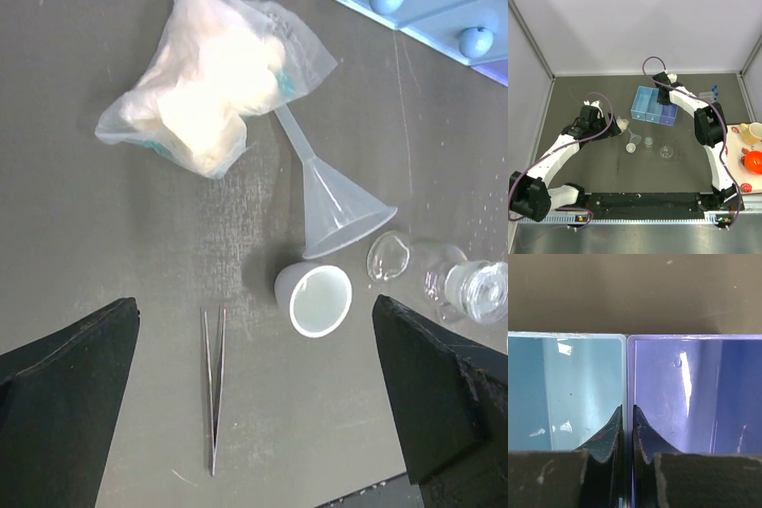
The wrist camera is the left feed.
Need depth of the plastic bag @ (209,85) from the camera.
19.8 centimeters
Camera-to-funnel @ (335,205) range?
24.4 centimeters
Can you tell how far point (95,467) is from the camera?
11.0 centimeters
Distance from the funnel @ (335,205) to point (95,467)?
18.3 centimeters
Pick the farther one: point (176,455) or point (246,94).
point (176,455)
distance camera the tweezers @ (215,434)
28.8 centimeters
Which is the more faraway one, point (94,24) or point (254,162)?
point (254,162)
